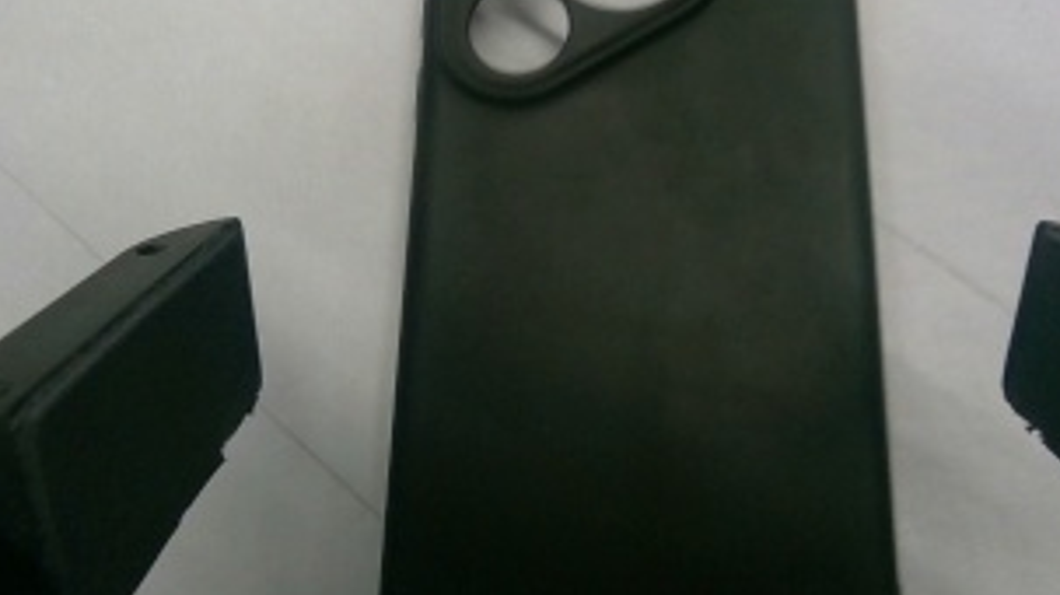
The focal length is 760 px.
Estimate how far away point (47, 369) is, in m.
0.060
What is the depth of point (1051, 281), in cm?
8.4
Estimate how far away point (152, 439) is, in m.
0.071
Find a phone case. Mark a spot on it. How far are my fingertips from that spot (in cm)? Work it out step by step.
Where the fingertips would meet: at (618, 250), depth ~ 11.2 cm
Phone case: at (641, 295), depth ~ 12.4 cm
Forward = object depth - fingertip depth = 12.4 - 11.2 = 1.2 cm
Right of the fingertips ~ 0.5 cm
Down from the fingertips ~ 0.8 cm
Straight-line distance = sqrt(forward**2 + right**2 + down**2) = sqrt(1.2**2 + 0.5**2 + 0.8**2) = 1.5 cm
